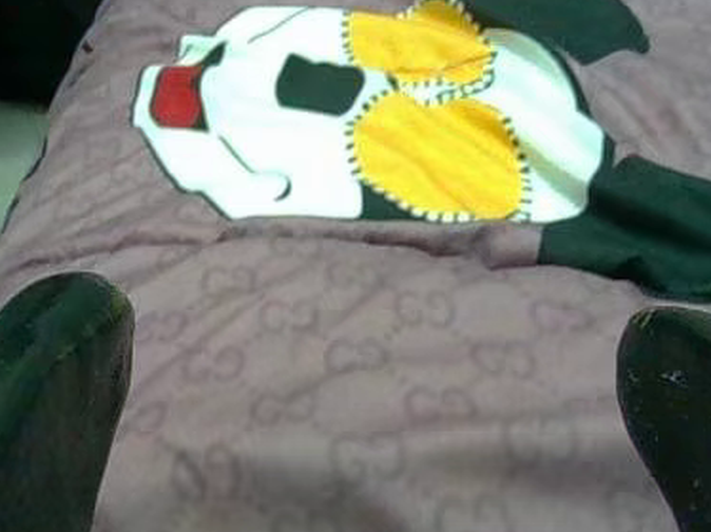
| the surface at <61, 411> depth value | 7 centimeters |
| farther from lens, the surface at <326, 455> or the surface at <99, 206> | The surface at <99, 206> |
| depth reading for the surface at <200, 299> | 22 centimeters |
